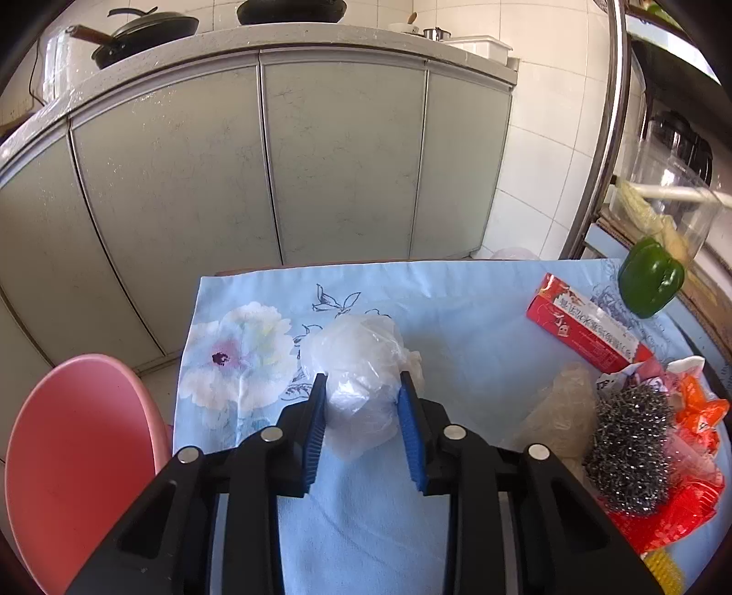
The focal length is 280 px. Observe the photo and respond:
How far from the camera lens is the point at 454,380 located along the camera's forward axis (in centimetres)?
16.4

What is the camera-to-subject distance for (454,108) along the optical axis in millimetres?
599

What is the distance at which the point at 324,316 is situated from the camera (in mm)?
193

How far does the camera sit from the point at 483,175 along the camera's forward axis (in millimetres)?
816

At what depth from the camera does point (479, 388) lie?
0.526 ft

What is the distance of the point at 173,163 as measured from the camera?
1.285 ft

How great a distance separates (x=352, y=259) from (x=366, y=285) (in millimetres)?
586

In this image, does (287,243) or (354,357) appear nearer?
(354,357)

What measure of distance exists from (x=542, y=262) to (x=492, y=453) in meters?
0.245

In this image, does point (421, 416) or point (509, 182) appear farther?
point (509, 182)

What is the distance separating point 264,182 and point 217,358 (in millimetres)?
483

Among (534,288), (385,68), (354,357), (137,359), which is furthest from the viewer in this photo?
(137,359)

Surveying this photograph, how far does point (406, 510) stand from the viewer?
0.111 meters

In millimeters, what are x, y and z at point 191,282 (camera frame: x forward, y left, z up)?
(571, 405, 67)

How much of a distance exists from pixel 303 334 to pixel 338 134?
1.733 feet

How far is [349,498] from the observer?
115 millimetres

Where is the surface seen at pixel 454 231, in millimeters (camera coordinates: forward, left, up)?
(925, -314, 278)

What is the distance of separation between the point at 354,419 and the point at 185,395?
0.106 metres

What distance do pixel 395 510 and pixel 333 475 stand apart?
0.116 feet

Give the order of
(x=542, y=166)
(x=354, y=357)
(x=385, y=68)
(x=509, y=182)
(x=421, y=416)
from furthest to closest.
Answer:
(x=509, y=182) → (x=542, y=166) → (x=385, y=68) → (x=354, y=357) → (x=421, y=416)

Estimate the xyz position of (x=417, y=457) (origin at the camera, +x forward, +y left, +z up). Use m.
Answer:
(0.073, -0.016, -0.042)

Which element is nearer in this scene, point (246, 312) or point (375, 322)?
point (375, 322)

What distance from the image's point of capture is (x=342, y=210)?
66.7 cm
